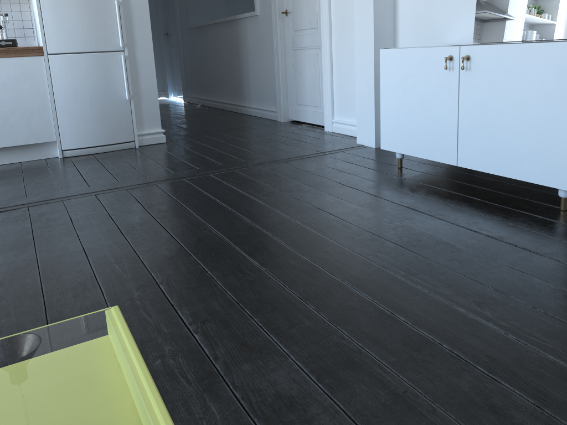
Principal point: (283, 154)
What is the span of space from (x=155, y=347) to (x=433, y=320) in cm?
76

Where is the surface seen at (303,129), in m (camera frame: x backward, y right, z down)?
(-4.71, 0.19, -0.24)

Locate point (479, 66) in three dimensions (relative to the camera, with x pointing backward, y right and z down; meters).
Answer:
(-2.32, 0.94, -0.42)

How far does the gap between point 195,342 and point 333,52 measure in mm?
3362

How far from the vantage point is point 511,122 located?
222 centimetres

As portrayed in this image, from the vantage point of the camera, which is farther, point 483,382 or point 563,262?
point 563,262

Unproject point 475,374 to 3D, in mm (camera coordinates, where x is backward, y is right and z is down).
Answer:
(-1128, 444, 510)

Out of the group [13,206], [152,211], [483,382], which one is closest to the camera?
[483,382]

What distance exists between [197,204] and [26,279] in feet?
3.03

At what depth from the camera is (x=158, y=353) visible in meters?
1.27

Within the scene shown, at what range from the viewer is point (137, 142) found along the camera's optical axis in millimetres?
4183

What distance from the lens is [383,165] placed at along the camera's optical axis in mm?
3125

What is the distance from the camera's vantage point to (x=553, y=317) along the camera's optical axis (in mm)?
1338

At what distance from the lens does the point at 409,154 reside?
9.29 feet

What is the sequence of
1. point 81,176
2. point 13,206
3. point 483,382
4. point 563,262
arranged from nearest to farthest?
point 483,382 < point 563,262 < point 13,206 < point 81,176

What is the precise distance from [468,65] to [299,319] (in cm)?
159

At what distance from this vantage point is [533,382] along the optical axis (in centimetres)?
109

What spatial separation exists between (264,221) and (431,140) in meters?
1.07

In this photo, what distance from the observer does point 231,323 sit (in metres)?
1.39

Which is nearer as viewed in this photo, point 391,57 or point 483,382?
point 483,382

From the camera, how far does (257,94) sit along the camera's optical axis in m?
5.73

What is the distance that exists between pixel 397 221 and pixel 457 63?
88 cm

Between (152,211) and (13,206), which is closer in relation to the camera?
(152,211)
